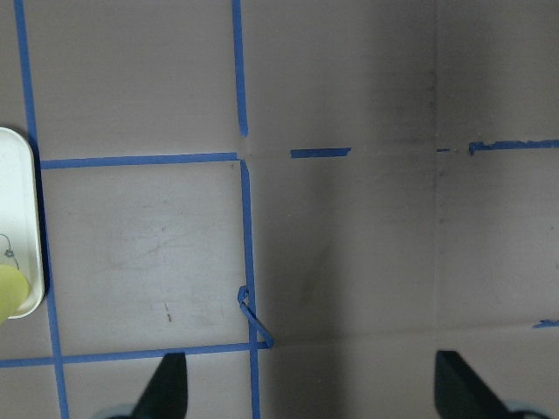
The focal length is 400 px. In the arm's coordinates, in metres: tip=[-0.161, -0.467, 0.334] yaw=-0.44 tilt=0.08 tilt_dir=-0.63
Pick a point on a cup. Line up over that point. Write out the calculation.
Cup: pixel (14, 287)
Where the gripper would land: (271, 224)
Offset right in the picture: about -0.291 m
Offset up in the picture: about -0.058 m
Picture right, in the arm's axes = (cos(yaw), sin(yaw)) = (cos(-0.44), sin(-0.44)) = (0.905, -0.426)
Picture up, in the arm's axes = (-sin(yaw), cos(yaw)) = (0.426, 0.905)
Move = offset right * picture right + offset up * picture up = -0.291 * (0.905, -0.426) + (-0.058) * (0.426, 0.905) = (-0.288, 0.071) m
New position = tip + move = (-0.161, -0.467) + (-0.288, 0.071) = (-0.449, -0.396) m
Length of the move = sqrt((-0.288)^2 + 0.071^2) = 0.297 m
Lined up already (within 0.02 m)? 0.297 >= 0.02, so no
